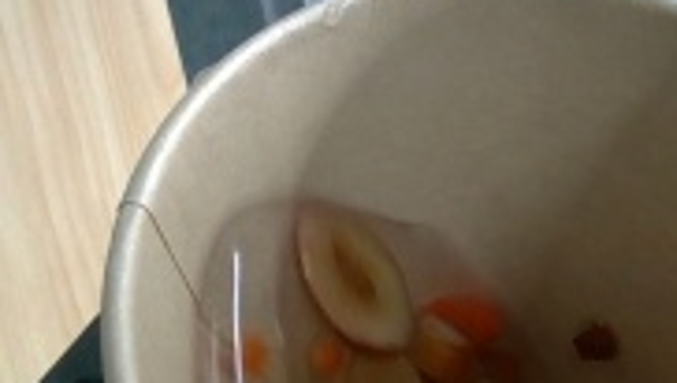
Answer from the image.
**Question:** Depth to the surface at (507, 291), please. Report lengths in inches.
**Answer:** I'd estimate 5.0 in.

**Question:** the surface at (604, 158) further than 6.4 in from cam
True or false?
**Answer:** False.

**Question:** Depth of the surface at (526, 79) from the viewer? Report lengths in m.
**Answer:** The surface at (526, 79) sits about 0.098 m away.

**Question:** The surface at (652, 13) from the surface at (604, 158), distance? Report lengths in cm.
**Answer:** Close to 2.1 cm.

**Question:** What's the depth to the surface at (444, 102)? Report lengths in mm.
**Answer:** Its depth is about 102 mm.

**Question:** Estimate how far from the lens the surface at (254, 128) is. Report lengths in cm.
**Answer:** The surface at (254, 128) sits about 9.0 cm away.

